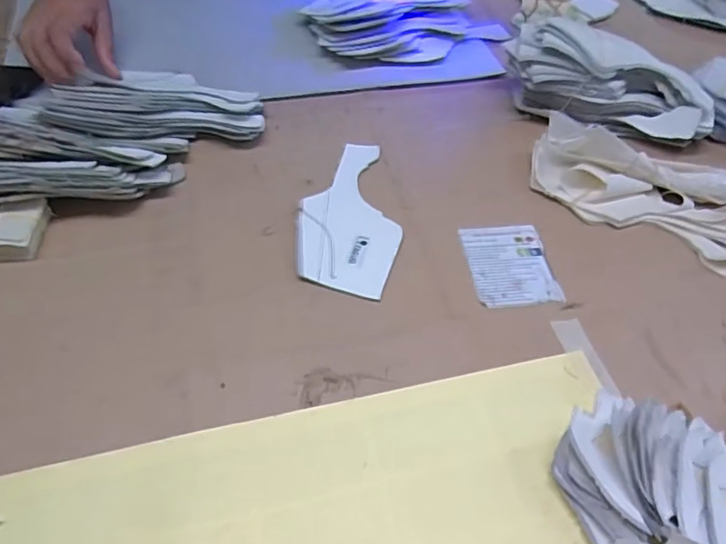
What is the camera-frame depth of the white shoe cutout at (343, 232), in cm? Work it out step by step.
Edges: (352, 143), (352, 295)
True span across the view: about 13.7 cm
Apparent span = 295 - 143 = 152 px
Focal length: about 570 px
Distance from the camera = focal length * true span / apparent span = 570 * 13.7 / 152 = 51.4 cm
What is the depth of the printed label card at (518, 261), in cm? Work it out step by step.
Edges: (458, 230), (565, 301)
True span across the view: about 11.1 cm
Apparent span = sqrt((565 - 458)^2 + (301 - 230)^2) = 128 px
Distance from the camera = focal length * true span / apparent span = 570 * 11.1 / 128 = 49.4 cm
